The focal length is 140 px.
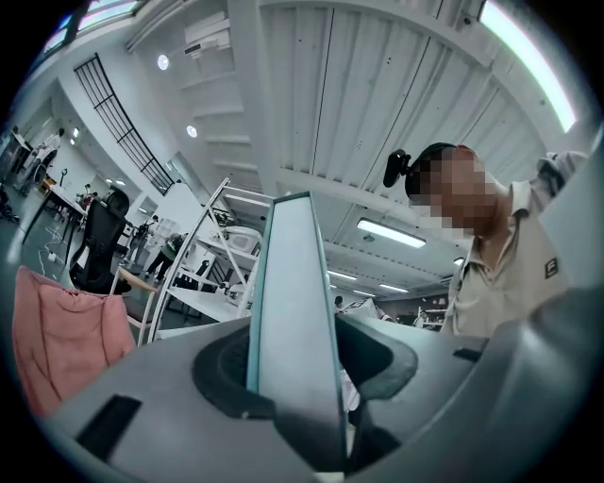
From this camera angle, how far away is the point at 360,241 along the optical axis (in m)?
3.100

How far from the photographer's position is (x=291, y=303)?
0.092 meters

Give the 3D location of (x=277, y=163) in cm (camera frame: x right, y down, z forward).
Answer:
(-36.1, -109.9, 184.7)

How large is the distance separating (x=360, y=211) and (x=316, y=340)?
2.431 meters

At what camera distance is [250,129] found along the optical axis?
1.255m

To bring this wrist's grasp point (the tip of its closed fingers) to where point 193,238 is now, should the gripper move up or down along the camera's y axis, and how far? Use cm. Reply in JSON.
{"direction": "up", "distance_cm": 7.7}

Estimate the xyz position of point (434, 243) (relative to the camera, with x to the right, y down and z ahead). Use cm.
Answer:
(255.4, 5.0, 219.8)

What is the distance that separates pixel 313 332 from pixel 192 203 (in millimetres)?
6272

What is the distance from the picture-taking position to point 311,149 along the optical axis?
5.195 ft

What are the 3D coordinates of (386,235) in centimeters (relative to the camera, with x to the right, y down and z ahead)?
(127.6, -9.1, 201.0)

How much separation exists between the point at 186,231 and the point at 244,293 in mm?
4743

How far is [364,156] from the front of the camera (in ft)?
4.713

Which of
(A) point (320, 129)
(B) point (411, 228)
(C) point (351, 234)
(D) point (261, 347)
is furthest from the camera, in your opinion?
(C) point (351, 234)

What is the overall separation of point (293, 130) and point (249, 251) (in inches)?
56.88

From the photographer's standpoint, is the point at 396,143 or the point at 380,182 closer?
the point at 396,143

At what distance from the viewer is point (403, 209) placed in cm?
180.2

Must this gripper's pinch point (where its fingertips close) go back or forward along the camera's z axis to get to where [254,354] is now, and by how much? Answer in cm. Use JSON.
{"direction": "back", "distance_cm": 3.9}

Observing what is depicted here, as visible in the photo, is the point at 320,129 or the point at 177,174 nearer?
the point at 320,129

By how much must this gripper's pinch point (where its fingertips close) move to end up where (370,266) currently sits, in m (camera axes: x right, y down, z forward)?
(1.958, 0.690, 3.817)

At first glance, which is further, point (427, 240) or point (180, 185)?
point (180, 185)

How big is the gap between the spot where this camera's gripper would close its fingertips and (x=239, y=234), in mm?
1146

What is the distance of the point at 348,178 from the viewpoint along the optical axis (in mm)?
1806

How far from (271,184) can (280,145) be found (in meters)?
0.565

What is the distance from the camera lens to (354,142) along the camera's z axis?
1.339 m

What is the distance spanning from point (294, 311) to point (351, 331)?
1.56 inches

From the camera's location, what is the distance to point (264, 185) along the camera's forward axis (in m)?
2.038

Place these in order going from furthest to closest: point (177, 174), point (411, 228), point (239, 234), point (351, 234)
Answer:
point (177, 174)
point (351, 234)
point (411, 228)
point (239, 234)
